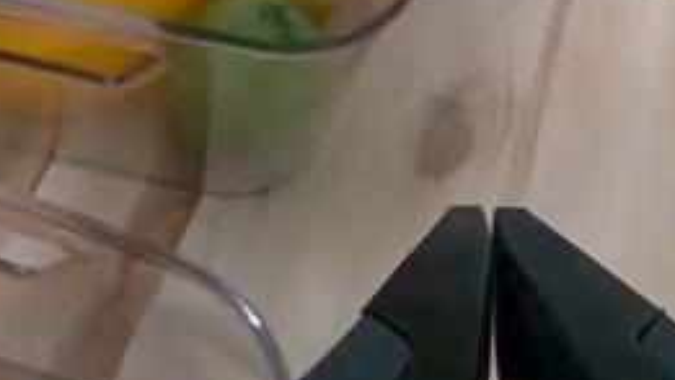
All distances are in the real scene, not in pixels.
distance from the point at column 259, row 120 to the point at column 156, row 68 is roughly 2 in
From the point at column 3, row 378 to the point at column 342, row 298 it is 4 in.
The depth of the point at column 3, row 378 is 9 in.
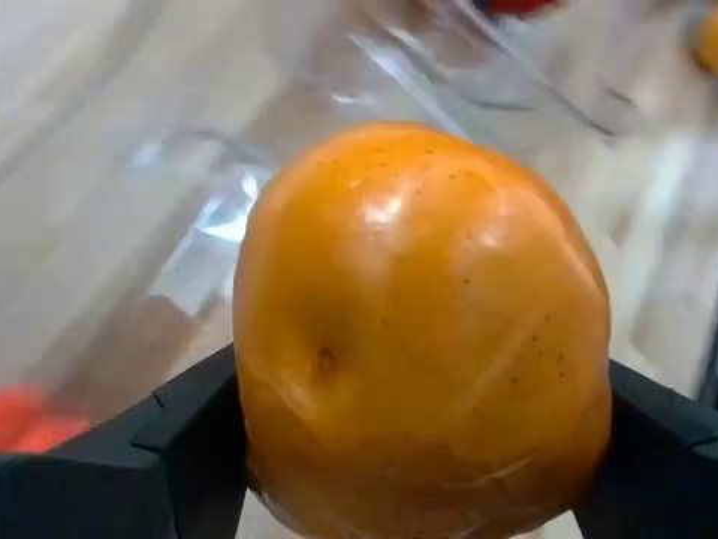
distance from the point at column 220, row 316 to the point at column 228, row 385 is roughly 6 in
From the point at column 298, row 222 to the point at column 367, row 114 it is 9 in.
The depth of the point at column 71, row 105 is 8 in.
